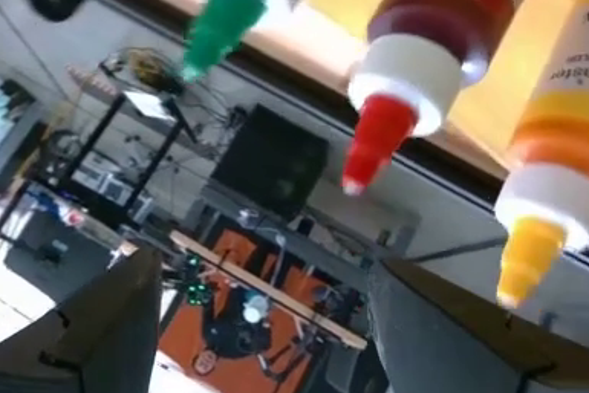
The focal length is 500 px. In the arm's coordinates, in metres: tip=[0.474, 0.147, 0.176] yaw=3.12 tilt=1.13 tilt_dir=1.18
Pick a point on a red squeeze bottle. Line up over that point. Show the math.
Red squeeze bottle: at (436, 29)
Going straight down, the gripper lands at: (453, 20)
Error right in the image: about -0.002 m
Error up in the image: about -0.004 m
Image right, in the arm's axes = (cos(yaw), sin(yaw)) = (cos(3.12), sin(3.12)) = (-1.000, 0.022)
Image up, in the arm's axes = (-sin(yaw), cos(yaw)) = (-0.022, -1.000)
Move = error right * image right + error up * image up = -0.002 * (-1.000, 0.022) + (-0.004) * (-0.022, -1.000) = (0.002, 0.004) m
New position = tip + move = (0.474, 0.147) + (0.002, 0.004) = (0.476, 0.151) m
Length of the move = sqrt(0.002^2 + 0.004^2) = 0.004 m
Lined up to begin with (within 0.02 m)? 0.004 < 0.02, so yes
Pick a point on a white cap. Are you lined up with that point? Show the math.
White cap: at (409, 71)
Going straight down, the gripper lands at: (453, 20)
Error right in the image: about -0.002 m
Error up in the image: about -0.005 m
Image right, in the arm's axes = (cos(yaw), sin(yaw)) = (cos(3.12), sin(3.12)) = (-1.000, 0.022)
Image up, in the arm's axes = (-sin(yaw), cos(yaw)) = (-0.022, -1.000)
Move = error right * image right + error up * image up = -0.002 * (-1.000, 0.022) + (-0.005) * (-0.022, -1.000) = (0.002, 0.005) m
New position = tip + move = (0.474, 0.147) + (0.002, 0.005) = (0.476, 0.152) m
Length of the move = sqrt(0.002^2 + 0.005^2) = 0.005 m
Lined up (within 0.02 m)? 0.005 < 0.02, so yes
